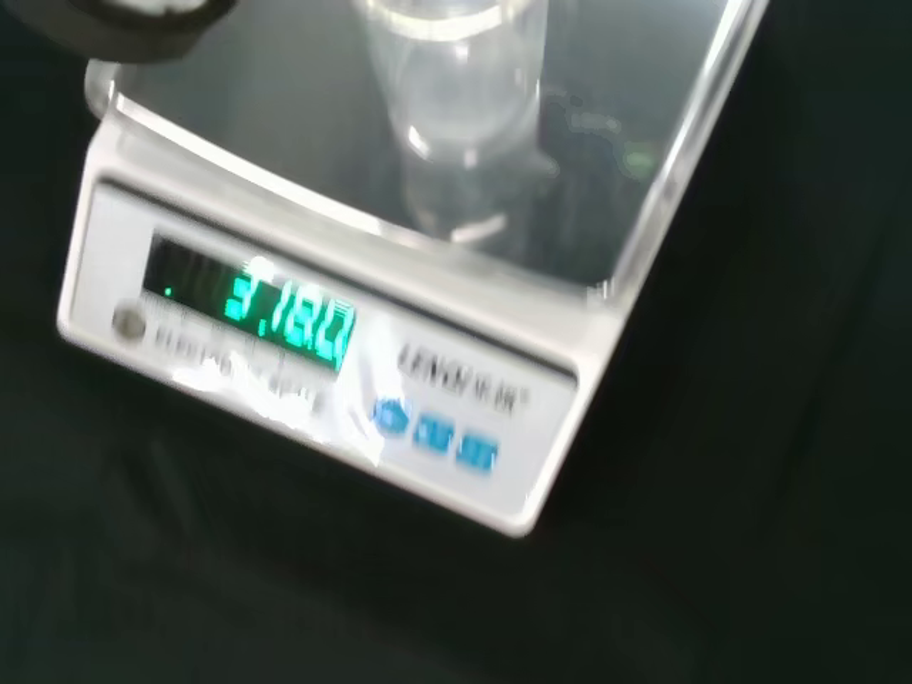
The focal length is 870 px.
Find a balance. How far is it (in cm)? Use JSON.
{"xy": [372, 221], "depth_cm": 28.6}
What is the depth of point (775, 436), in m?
0.323
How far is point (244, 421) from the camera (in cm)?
33.1
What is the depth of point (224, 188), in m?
0.292
